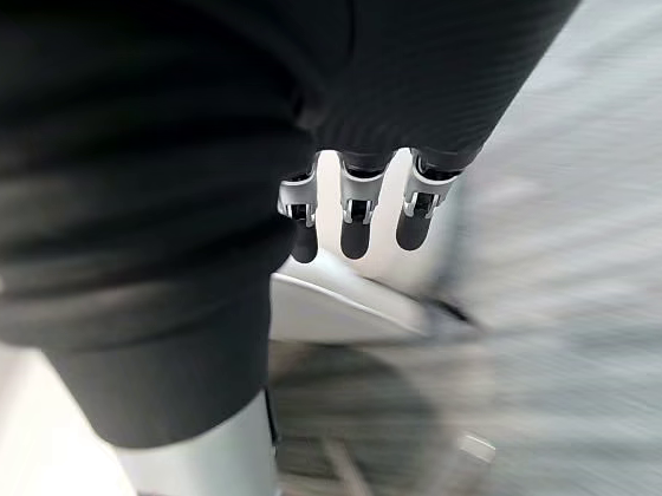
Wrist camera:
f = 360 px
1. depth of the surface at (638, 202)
Around 554 millimeters.
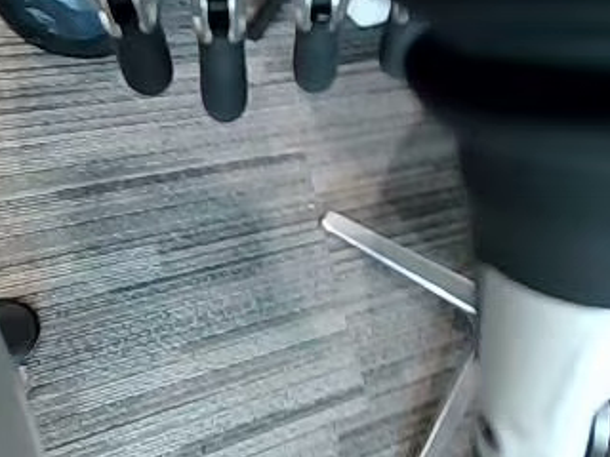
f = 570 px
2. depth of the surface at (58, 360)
Around 530 millimeters.
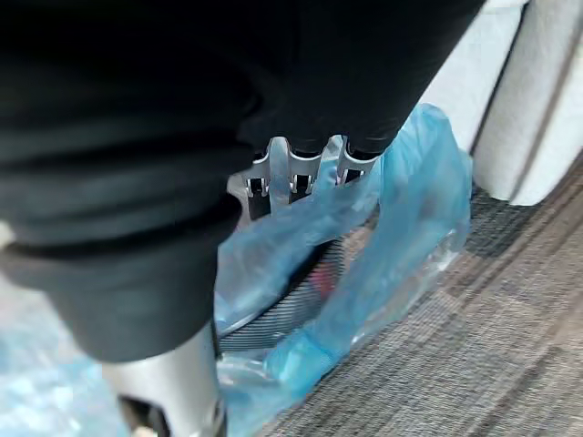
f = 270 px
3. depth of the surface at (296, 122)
Around 68 millimeters.
